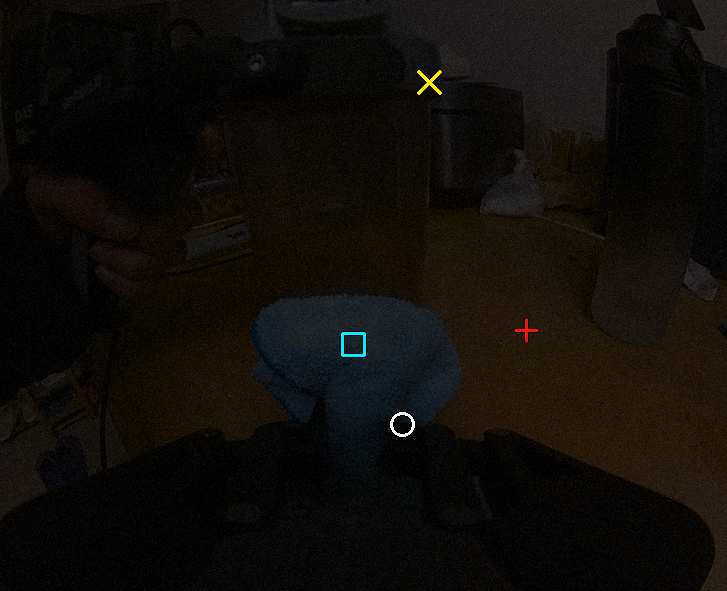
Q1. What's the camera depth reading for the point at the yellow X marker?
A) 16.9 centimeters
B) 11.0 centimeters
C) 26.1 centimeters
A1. B

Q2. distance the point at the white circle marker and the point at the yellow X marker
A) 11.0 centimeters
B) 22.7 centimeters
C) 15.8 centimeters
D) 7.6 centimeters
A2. A

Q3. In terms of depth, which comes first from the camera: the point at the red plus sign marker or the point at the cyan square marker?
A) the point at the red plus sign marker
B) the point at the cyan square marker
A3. B

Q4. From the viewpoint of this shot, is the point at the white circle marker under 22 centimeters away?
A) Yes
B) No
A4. A

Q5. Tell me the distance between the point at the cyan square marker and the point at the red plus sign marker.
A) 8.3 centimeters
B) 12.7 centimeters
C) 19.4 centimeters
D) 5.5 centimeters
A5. C

